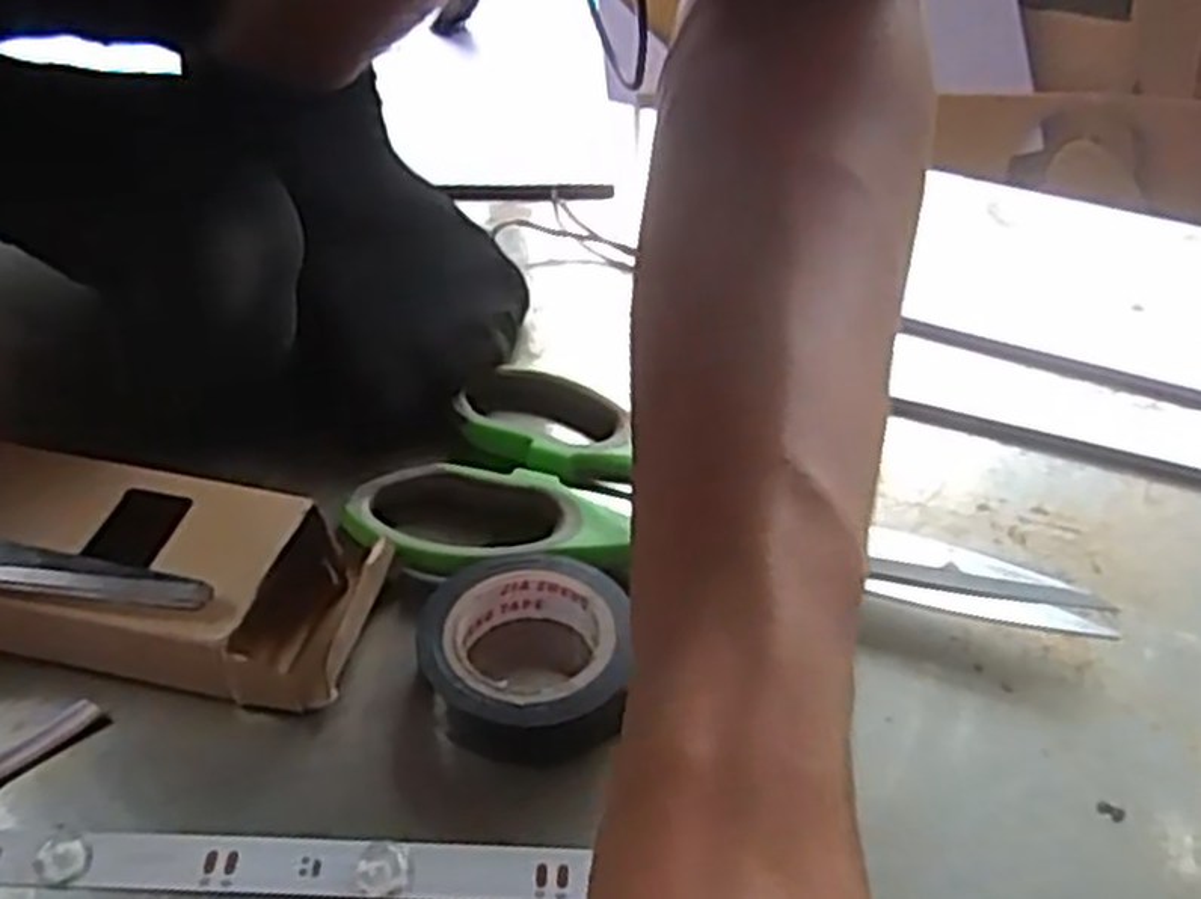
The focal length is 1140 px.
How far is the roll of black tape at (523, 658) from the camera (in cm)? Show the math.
Edge pixels: (417, 658), (630, 658)
Actual size: about 5.9 cm
Size in the image = 630 - 417 = 213 px
Depth = focal length * actual size / size in the image = 1140 * 5.9 / 213 = 31.6 cm
